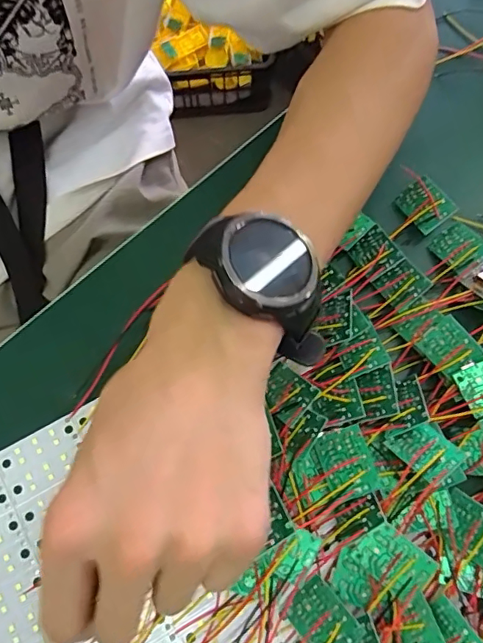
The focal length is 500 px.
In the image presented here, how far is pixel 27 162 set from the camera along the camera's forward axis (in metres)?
0.419

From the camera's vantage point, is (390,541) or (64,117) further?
(64,117)

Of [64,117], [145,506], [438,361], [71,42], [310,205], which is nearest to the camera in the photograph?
[145,506]

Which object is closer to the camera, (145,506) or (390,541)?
(145,506)

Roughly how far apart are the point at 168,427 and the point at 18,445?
13.7 cm

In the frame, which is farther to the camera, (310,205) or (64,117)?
(64,117)

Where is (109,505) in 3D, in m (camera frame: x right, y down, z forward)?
(-0.045, 0.064, 0.174)

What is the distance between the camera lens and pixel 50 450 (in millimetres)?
284

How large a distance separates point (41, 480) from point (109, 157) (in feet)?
0.978

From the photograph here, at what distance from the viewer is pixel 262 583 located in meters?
0.248

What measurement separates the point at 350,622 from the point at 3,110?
375 mm

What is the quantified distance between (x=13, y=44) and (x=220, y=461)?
0.896 feet

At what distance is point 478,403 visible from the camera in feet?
0.897

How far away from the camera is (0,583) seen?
0.856ft

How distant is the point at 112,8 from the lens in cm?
33.7

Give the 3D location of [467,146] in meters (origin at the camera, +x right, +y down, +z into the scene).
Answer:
(0.166, -0.128, 0.363)

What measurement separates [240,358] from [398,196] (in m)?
0.191

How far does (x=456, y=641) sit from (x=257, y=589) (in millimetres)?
100

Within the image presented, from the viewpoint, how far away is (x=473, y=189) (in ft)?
1.140

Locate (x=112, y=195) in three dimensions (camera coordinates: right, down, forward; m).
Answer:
(-0.107, -0.105, 0.426)

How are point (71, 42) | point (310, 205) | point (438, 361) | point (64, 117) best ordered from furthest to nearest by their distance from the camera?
point (64, 117) > point (71, 42) > point (438, 361) > point (310, 205)

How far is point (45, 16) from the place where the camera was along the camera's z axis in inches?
11.56

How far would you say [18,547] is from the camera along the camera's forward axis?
0.267 meters
